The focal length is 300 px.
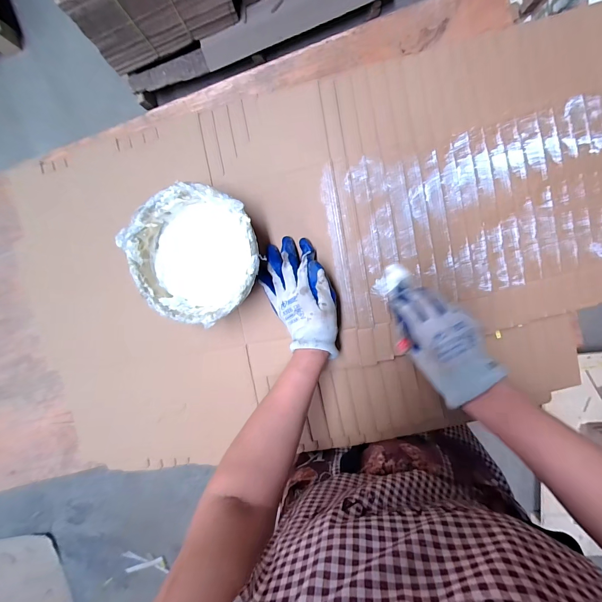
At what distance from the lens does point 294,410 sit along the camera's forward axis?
37.5 cm

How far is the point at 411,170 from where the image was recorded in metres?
0.439

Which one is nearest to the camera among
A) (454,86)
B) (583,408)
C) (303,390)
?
(303,390)

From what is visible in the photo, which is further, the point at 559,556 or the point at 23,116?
the point at 23,116

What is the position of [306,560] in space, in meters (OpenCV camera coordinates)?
(0.004, 0.182, 0.208)

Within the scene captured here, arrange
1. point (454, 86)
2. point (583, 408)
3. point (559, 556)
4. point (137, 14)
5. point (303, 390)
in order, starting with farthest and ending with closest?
point (583, 408) > point (137, 14) > point (454, 86) > point (303, 390) > point (559, 556)

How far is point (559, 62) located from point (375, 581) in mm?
672

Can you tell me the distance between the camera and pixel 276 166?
0.463 meters

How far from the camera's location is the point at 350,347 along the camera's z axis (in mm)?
476

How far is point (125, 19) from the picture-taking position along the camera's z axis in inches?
38.42

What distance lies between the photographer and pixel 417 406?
495mm

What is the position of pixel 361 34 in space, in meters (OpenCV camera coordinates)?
(0.094, -0.414, 0.461)

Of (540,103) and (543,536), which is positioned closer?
(543,536)

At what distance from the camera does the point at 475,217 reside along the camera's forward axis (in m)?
0.445

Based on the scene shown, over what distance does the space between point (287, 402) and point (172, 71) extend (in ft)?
4.414

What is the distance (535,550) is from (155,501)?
5.918 ft

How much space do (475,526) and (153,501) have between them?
1.772 m

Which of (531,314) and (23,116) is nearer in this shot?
(531,314)

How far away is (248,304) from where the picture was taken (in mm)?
491

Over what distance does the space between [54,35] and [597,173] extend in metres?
2.130

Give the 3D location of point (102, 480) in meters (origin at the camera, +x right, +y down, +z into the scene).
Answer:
(-0.922, 0.833, 1.383)

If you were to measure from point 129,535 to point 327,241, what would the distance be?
1828 mm

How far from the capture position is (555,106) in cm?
44.0
